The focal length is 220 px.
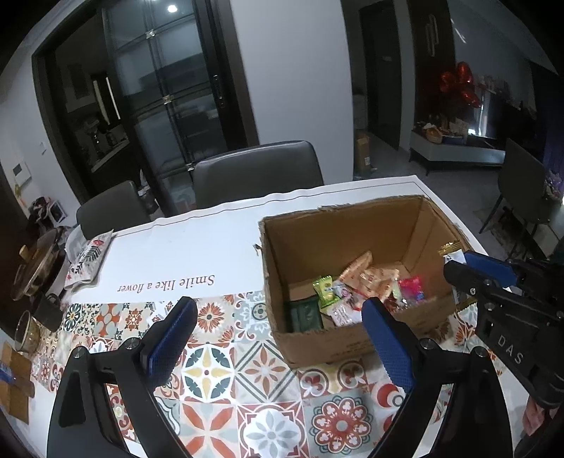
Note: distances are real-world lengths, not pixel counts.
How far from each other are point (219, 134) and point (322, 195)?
100.1 centimetres

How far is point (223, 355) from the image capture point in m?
0.287

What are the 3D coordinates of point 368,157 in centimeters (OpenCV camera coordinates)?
(61.4, -57.0, 133.3)

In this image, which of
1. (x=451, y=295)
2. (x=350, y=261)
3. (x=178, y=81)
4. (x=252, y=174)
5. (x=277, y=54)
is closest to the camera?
(x=451, y=295)

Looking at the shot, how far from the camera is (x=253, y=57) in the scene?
83.1cm

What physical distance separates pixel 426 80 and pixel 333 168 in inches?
65.92

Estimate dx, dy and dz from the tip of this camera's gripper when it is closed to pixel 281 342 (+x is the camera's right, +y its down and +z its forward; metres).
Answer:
(0.002, 0.049, 0.031)

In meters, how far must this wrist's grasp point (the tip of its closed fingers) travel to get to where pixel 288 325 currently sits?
0.183

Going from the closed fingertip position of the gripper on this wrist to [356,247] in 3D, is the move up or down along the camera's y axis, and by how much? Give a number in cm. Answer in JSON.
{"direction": "up", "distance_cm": 2.4}

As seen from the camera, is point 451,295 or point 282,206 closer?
point 451,295

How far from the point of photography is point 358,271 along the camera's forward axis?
0.311 metres

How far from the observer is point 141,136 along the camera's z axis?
1113 mm

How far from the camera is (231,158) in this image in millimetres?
575

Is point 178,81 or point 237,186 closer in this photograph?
point 237,186

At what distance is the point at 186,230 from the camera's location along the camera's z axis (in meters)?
0.523

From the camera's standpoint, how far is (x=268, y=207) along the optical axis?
1.758 feet

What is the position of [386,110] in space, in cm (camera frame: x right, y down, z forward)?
(145.4, -176.6, 230.2)

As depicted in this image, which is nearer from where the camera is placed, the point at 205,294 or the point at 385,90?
the point at 205,294

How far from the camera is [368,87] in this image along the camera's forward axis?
246.1 cm

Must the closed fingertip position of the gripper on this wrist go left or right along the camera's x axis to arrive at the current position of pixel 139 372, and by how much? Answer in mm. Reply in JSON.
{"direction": "left", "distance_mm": 51}

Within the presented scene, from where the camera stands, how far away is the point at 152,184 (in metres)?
1.347

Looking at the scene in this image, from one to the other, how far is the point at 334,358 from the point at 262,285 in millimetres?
182

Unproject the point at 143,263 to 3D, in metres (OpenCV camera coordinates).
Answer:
(-0.337, 0.059, 0.461)

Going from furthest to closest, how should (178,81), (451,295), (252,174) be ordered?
(178,81), (252,174), (451,295)

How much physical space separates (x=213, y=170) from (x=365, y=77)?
3239 millimetres

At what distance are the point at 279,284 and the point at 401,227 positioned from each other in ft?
0.652

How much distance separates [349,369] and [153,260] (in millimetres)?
473
